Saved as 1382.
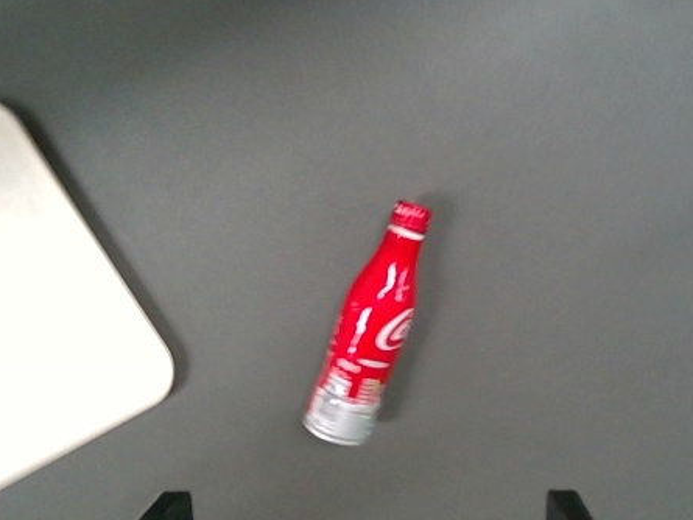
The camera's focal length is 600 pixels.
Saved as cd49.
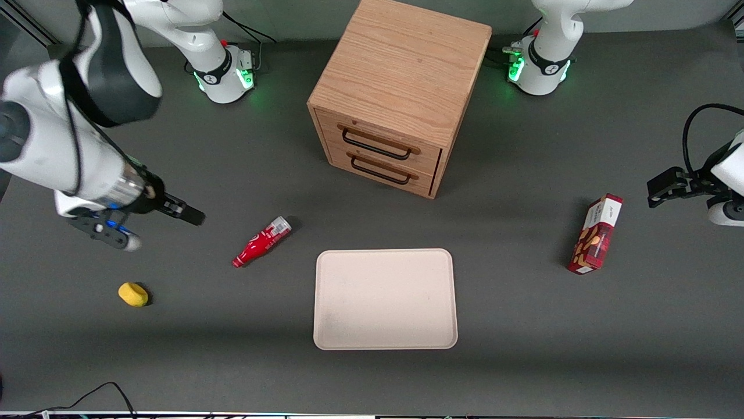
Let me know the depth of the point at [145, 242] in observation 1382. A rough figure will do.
Approximately 49 cm.

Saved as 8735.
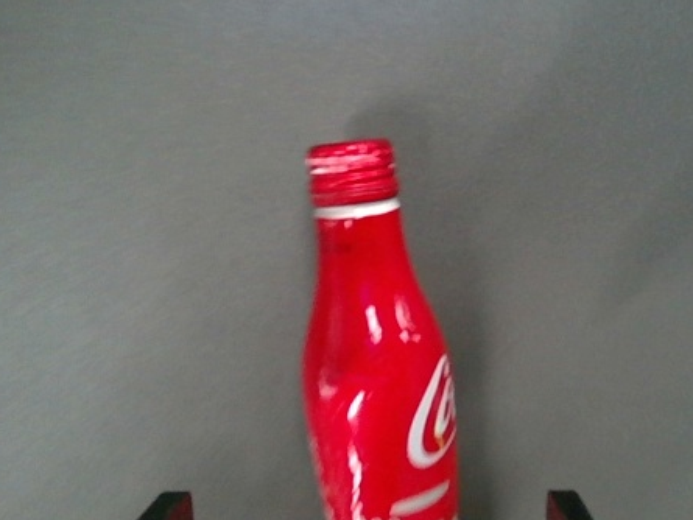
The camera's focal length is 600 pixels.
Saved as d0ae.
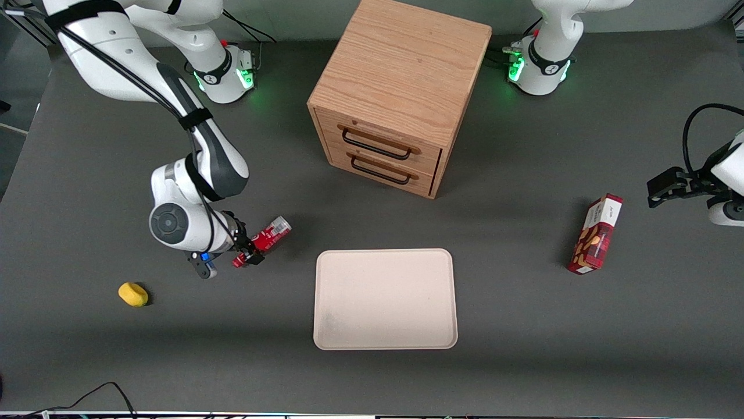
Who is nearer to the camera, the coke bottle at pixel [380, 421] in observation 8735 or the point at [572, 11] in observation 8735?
I'd say the coke bottle at pixel [380, 421] in observation 8735.

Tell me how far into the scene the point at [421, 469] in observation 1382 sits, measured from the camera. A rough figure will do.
That's 49 cm.

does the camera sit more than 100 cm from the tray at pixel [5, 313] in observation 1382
no

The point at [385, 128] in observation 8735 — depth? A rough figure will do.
Close to 21 cm.

